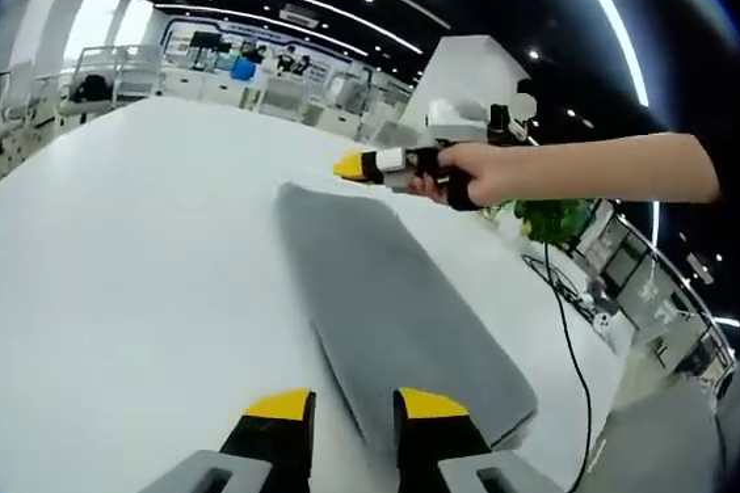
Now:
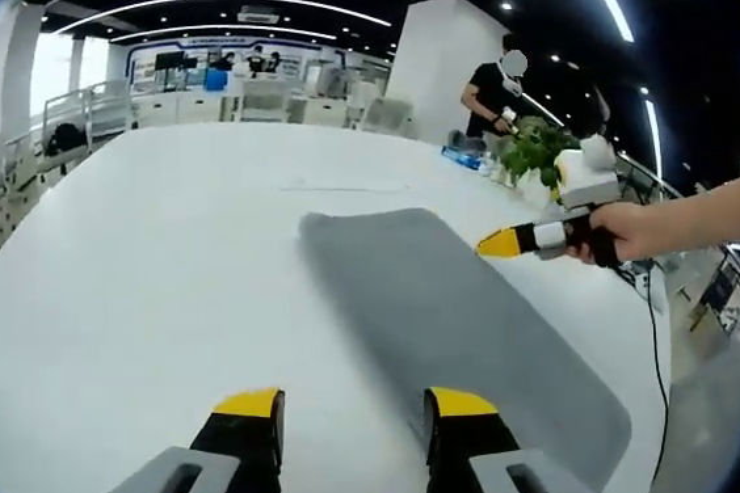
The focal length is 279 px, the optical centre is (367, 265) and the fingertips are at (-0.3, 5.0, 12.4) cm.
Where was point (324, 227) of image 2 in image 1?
[297, 197]
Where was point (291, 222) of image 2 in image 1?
[272, 189]
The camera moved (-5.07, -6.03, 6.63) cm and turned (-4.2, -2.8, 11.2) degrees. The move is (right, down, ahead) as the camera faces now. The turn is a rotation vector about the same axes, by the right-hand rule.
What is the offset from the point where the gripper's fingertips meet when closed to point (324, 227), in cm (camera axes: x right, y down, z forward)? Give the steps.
Match in image 1: (297, 197)
Lens distortion: small
With the camera's turn undone = (297, 197) rotated by (4.2, 2.8, -11.2) degrees = (296, 190)
Disparity in y = 190 - 227 = -37 px
Pixels from centre = 190 - 265 = -75 px
Depth = (focal length * move down - pixels from centre * move ahead) / disparity = (279 * (-6.03) - (-75) * 6.63) / (-37) = (-1682.37 - (-497.25)) / (-37) = -1185.12 / (-37) = 32.0 cm
Right of the camera = (x - centre x) * depth / focal length = (324 - 367) * 32.0 / 279 = -4.9 cm
Down from the camera = (y - centre y) * depth / focal length = (227 - 265) * 32.0 / 279 = -4.4 cm
From the fingertips = (right, down, depth) - fingertips = (-4.9, -4.4, 32.0) - (-0.3, 5.0, 12.4) = (-4.6, -9.4, 19.6) cm
Would closing now pinch that exact spot? no
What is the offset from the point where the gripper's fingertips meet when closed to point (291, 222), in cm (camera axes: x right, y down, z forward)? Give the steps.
Match in image 1: (272, 189)
Lens distortion: too large to triangulate
Depth ~ 30.6 cm
Right of the camera ~ -8.5 cm
Down from the camera ~ -4.9 cm
From the fingertips = (right, down, depth) - fingertips = (-8.5, -4.9, 30.6) - (-0.3, 5.0, 12.4) = (-8.2, -9.9, 18.2) cm
Would closing now pinch that exact spot? no
